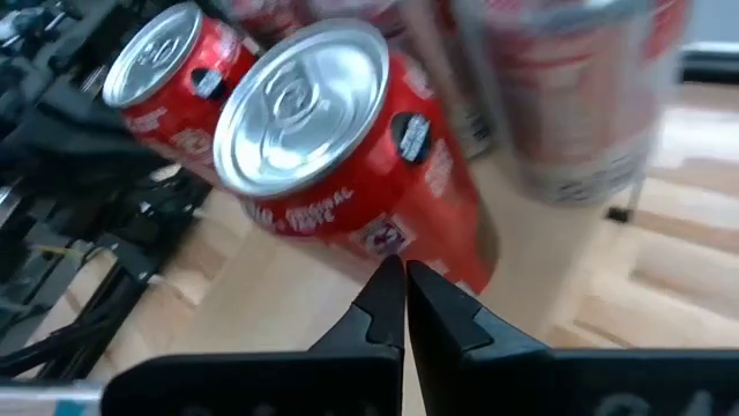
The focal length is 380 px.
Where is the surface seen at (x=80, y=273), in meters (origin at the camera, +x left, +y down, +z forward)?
(0.488, 0.108, 0.610)

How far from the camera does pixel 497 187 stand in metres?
0.20

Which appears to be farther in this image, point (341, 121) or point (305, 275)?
point (305, 275)

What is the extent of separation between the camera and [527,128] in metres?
0.13

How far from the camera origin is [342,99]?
101mm

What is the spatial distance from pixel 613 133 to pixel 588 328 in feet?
0.67

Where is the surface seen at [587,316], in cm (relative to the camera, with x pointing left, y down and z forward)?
(-15.8, 8.2, 27.9)

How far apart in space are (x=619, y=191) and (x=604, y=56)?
8.5cm

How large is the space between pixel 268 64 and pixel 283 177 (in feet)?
0.15

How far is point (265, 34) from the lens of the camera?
174 millimetres

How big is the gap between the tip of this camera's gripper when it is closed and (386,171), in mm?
30

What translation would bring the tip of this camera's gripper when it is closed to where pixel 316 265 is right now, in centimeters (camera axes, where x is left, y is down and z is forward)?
(4.7, 1.6, 11.8)

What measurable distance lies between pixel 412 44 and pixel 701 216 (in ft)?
0.90

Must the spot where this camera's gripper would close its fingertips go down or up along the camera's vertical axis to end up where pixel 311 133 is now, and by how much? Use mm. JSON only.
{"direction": "up", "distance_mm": 38}

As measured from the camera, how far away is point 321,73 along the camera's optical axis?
0.361 feet

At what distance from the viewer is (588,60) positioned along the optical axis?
0.319 ft

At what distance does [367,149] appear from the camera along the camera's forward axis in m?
0.10

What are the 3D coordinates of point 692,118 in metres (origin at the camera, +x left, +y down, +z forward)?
(-0.261, -0.073, 0.306)

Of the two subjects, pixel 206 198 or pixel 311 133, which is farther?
pixel 206 198

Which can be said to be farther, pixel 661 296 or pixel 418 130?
pixel 661 296

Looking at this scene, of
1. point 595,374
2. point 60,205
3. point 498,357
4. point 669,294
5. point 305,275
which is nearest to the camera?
point 595,374

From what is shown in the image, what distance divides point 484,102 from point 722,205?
0.23 m

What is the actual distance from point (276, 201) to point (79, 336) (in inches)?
21.27

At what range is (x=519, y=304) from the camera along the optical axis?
0.572 feet

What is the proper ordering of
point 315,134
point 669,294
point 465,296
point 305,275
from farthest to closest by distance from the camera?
point 669,294
point 305,275
point 315,134
point 465,296

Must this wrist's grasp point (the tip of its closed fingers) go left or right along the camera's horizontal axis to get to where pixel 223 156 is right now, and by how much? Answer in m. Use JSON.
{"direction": "left", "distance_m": 0.056}

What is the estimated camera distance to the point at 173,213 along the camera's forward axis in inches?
20.39
